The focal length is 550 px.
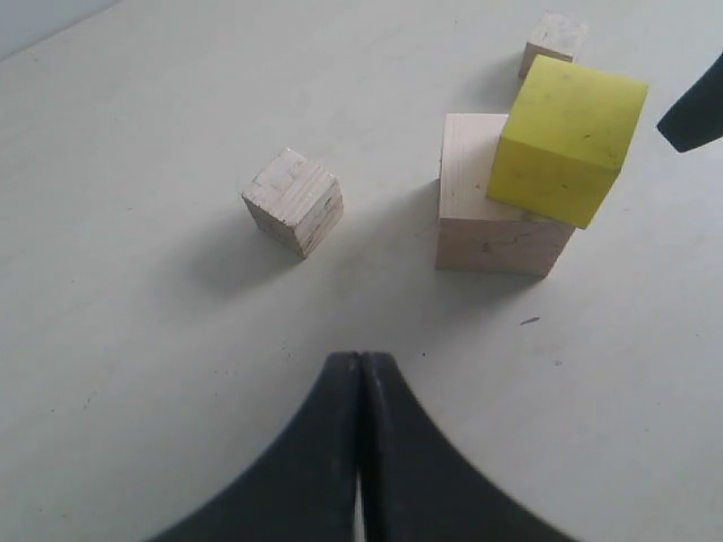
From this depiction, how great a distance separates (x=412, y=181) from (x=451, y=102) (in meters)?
0.084

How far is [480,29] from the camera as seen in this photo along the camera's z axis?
501 mm

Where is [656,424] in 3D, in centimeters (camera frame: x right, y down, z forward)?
(18.4, 11.0, 34.7)

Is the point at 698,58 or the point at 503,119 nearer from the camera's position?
the point at 503,119

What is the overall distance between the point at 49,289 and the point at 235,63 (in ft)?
0.814

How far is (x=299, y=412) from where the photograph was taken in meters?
0.090

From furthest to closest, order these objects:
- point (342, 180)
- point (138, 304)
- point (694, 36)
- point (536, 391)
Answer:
point (694, 36) → point (342, 180) → point (138, 304) → point (536, 391)

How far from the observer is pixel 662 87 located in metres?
0.457

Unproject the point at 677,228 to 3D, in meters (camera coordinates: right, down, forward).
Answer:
(0.228, -0.012, 0.402)

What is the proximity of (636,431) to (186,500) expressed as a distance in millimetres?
282

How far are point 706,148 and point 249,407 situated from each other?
0.389 meters

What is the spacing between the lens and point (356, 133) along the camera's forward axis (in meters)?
0.463

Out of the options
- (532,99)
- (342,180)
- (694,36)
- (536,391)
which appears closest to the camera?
(532,99)

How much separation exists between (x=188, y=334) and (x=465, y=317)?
19.7 cm

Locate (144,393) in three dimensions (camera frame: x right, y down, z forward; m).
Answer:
(-0.147, 0.101, 0.383)

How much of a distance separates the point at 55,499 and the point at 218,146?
0.919 ft

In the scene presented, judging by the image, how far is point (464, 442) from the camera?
35.2cm

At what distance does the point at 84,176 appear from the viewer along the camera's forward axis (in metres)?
0.467

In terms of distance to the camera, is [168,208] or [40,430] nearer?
[40,430]

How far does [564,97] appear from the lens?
0.951 feet

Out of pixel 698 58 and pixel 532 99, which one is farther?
pixel 698 58

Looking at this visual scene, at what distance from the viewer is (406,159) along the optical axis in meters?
0.448

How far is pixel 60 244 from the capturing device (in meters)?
0.441
